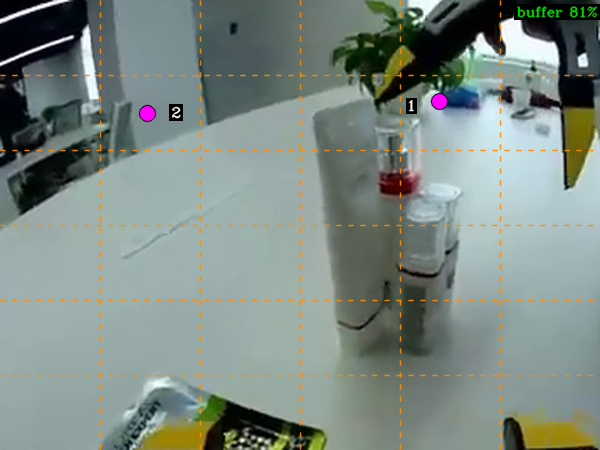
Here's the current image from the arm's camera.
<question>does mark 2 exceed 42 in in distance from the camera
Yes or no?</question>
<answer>Yes.</answer>
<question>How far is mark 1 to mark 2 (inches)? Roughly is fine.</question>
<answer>90 in.</answer>
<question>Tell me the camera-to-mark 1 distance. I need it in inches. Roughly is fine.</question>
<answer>46 in.</answer>
